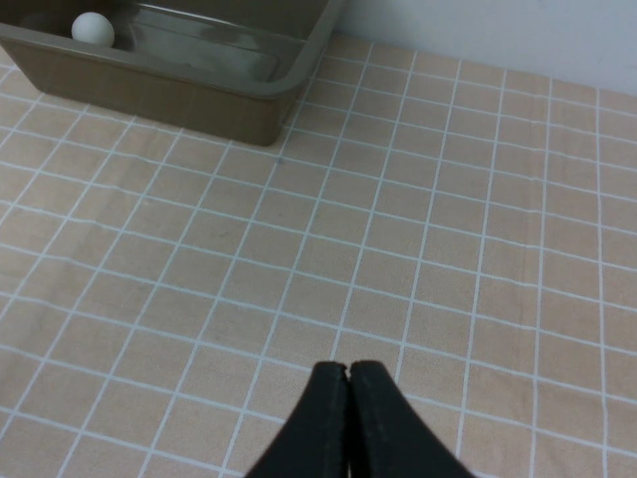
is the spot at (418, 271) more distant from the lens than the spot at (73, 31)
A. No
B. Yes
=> A. No
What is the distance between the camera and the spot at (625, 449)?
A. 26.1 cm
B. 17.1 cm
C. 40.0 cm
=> C. 40.0 cm
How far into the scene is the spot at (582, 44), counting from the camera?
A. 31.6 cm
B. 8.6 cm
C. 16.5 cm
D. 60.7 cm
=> D. 60.7 cm
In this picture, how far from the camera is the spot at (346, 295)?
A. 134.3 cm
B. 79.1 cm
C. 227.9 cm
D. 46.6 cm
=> D. 46.6 cm
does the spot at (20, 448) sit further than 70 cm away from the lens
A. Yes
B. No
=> B. No
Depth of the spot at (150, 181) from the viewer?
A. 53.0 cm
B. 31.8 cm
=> A. 53.0 cm
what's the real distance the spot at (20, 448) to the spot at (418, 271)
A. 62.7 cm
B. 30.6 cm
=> B. 30.6 cm
